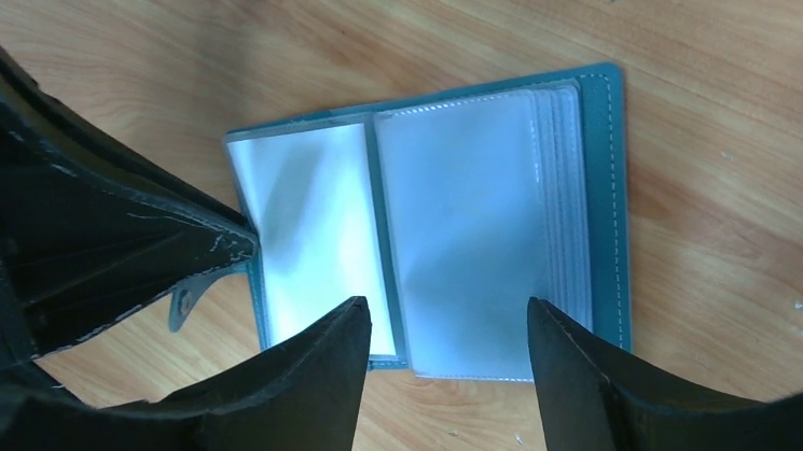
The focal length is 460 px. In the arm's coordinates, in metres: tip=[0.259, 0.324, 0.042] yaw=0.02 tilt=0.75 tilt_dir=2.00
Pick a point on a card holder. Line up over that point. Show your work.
Card holder: pixel (432, 203)
Spot straight below the gripper: (453, 296)
Gap right in the picture ~ -0.006 m
Gap up in the picture ~ 0.033 m
Picture right, in the arm's axes = (cos(yaw), sin(yaw)) = (cos(0.02), sin(0.02)) = (1.000, 0.020)
Picture up, in the arm's axes = (-sin(yaw), cos(yaw)) = (-0.020, 1.000)
Move = gap right * picture right + gap up * picture up = -0.006 * (1.000, 0.020) + 0.033 * (-0.020, 1.000) = (-0.007, 0.033) m
Target = tip + move = (0.259, 0.324) + (-0.007, 0.033) = (0.252, 0.357) m
Length of the move = sqrt((-0.007)**2 + 0.033**2) = 0.034 m
Already lined up (within 0.02 m)? 0.034 >= 0.02, so no
